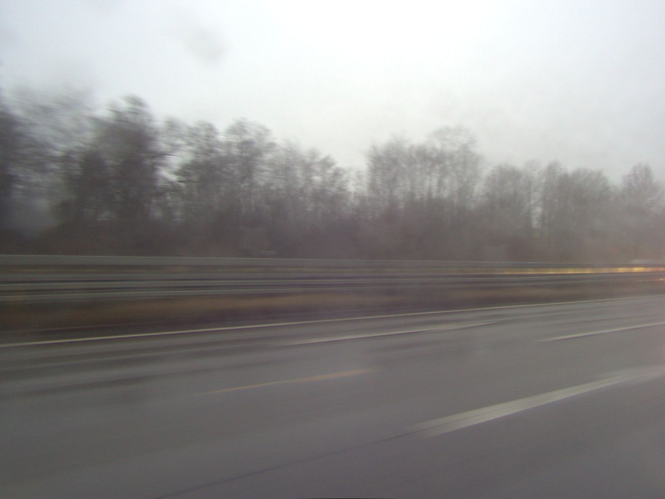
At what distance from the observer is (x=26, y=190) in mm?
31617

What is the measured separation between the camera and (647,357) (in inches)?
222

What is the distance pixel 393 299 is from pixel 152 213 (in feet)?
92.1

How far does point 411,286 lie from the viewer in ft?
42.9

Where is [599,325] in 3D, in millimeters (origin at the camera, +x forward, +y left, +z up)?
(8377, -5641, -1536)

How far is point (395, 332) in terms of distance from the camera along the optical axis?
298 inches

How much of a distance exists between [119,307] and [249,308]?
251cm

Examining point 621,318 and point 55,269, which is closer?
point 55,269

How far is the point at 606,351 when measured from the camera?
19.9 ft

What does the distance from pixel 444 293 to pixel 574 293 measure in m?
6.06

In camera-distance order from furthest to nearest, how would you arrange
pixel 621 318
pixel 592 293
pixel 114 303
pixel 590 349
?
pixel 592 293 → pixel 621 318 → pixel 114 303 → pixel 590 349

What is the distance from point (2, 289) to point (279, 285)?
5.27 meters

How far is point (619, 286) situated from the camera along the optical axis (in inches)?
637

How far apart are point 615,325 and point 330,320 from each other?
20.3 ft

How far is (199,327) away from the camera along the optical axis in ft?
28.0

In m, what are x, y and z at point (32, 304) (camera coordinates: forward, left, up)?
(8.21, 5.82, -1.03)

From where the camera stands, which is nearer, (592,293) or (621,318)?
(621,318)

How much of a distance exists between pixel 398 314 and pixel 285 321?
11.5ft

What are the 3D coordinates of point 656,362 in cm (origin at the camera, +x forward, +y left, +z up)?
(559, -460, -153)

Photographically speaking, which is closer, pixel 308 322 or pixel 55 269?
pixel 55 269

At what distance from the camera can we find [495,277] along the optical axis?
46.2 ft

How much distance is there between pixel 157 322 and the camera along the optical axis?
8251 mm

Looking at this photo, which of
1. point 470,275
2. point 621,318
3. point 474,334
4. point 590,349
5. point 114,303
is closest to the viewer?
point 590,349
